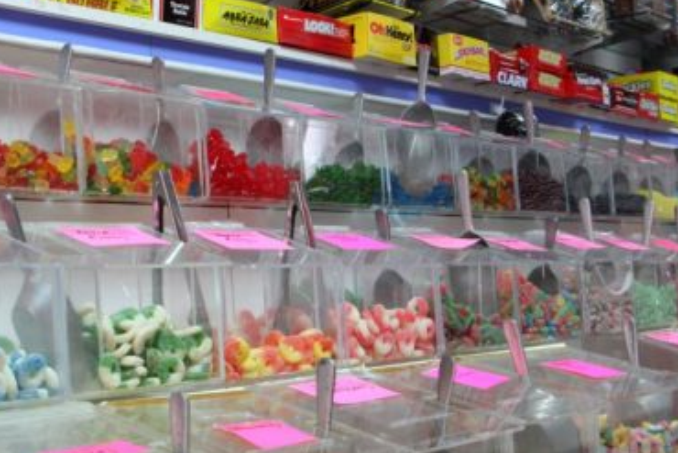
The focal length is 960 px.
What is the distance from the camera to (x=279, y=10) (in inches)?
83.3

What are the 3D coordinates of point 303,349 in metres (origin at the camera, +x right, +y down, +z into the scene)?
(-0.06, 0.21, 1.65)

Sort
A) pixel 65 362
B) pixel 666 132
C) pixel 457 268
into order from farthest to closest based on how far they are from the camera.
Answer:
pixel 666 132 → pixel 457 268 → pixel 65 362

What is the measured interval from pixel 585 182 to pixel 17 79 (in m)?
1.81

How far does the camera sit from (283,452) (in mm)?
1245

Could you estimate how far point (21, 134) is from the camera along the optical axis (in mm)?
1584

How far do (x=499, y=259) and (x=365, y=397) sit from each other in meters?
0.74

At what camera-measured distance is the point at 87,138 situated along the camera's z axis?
1.62 meters

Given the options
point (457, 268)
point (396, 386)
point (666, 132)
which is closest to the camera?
point (396, 386)

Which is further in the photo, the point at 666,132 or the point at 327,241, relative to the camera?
the point at 666,132

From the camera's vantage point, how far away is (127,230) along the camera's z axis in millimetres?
1546

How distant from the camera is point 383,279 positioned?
1.91 meters

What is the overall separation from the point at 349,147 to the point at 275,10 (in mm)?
340

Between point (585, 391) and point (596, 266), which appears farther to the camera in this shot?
point (596, 266)

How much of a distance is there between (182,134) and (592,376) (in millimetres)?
953

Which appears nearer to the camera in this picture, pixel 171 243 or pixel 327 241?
pixel 171 243

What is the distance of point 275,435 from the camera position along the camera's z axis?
130 cm

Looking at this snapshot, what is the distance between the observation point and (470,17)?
9.23 feet

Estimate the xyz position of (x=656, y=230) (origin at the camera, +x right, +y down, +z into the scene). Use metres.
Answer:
(1.05, 0.01, 3.28)

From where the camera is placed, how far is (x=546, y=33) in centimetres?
315

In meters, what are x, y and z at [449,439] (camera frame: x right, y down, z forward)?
(0.16, 0.31, 1.44)

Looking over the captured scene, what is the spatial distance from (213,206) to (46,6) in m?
0.51

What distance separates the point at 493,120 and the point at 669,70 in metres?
1.70
